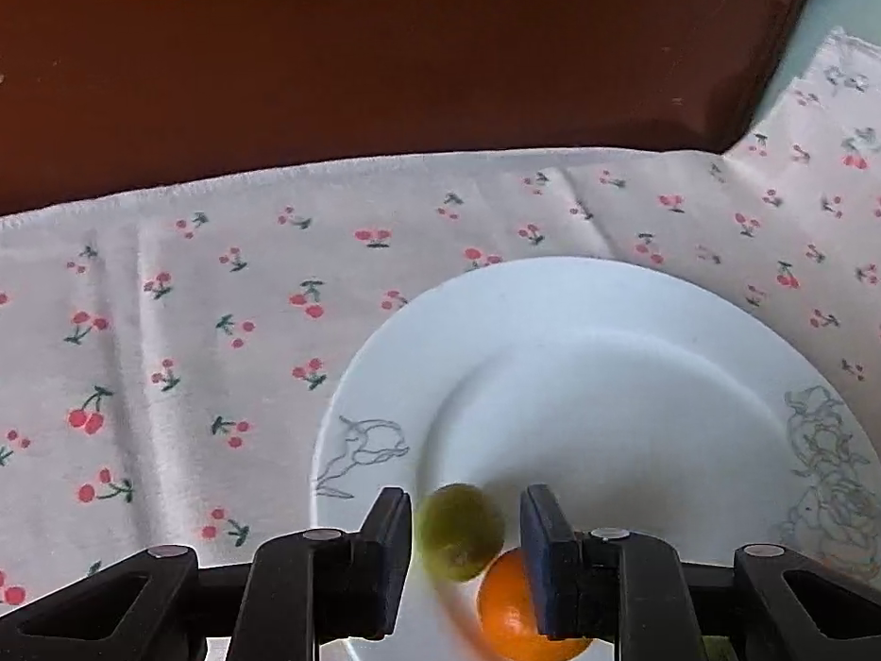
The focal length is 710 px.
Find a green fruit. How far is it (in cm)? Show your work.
Position in the image: (460, 532)
Edge pixels: (429, 496), (485, 568)
Size in the image = sqrt((485 - 429)**2 + (568 - 496)**2) = 91 px
True size ~ 2.4 cm
Depth = focal length * true size / size in the image = 710 * 2.4 / 91 = 18.7 cm
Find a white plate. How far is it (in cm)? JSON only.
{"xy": [618, 387], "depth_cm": 24.7}
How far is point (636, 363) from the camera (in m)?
0.26
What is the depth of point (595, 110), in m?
0.33
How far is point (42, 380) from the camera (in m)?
0.20
